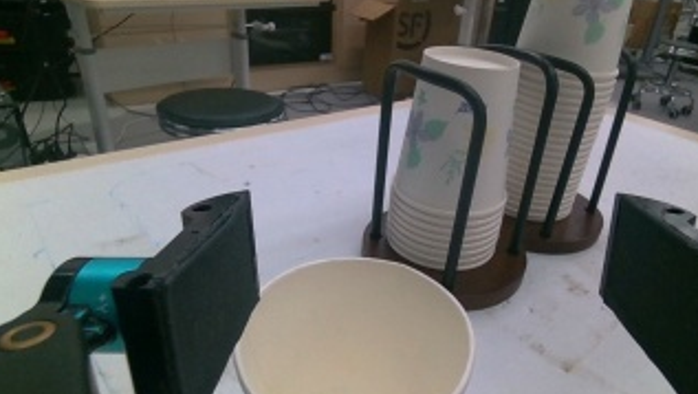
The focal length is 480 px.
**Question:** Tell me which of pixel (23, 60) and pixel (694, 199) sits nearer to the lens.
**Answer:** pixel (694, 199)

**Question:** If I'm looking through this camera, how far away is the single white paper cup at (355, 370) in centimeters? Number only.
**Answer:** 18.4

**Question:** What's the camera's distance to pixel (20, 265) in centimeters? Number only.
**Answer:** 29.4

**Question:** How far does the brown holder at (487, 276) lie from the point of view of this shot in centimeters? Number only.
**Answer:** 28.2

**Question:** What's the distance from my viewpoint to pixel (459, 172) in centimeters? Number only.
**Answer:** 25.7

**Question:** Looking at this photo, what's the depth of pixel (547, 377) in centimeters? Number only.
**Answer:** 22.7

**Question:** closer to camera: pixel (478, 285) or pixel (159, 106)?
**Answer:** pixel (478, 285)

